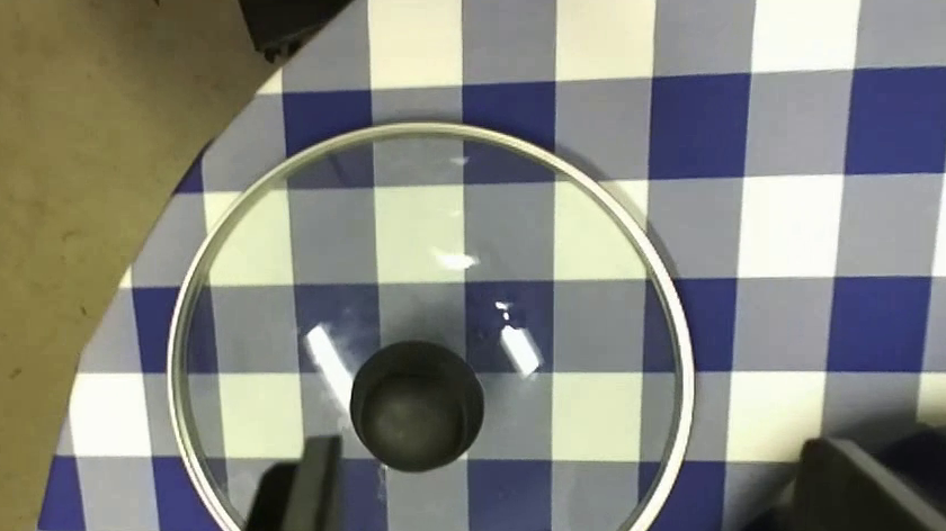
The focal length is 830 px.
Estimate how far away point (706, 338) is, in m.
0.38
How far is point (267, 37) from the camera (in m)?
1.04
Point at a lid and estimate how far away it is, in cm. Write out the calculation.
Location: (431, 314)
Edge pixels: (189, 271), (684, 448)
Span in pixels = √((684 − 189)² + (448 − 271)²) = 526 px
Physical span ≈ 25.0 cm
Depth = focal length × physical span / span in pixels = 830 × 25.0 / 526 = 39.4 cm
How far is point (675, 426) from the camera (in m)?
0.39
